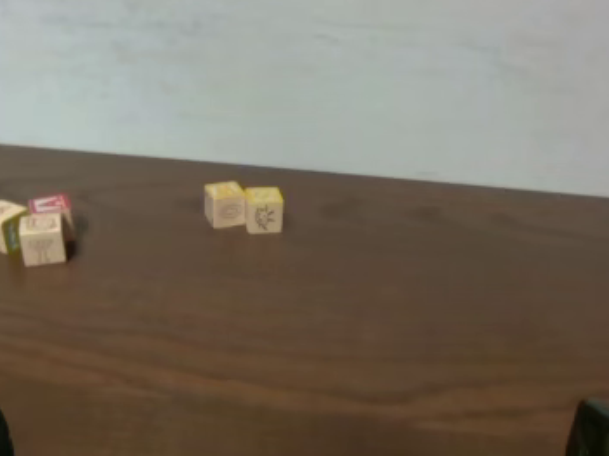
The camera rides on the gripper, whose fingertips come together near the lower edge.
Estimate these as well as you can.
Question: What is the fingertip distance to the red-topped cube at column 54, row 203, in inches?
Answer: 15.9 in

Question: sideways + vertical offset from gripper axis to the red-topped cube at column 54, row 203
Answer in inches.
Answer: 7.1 in left and 3.3 in down

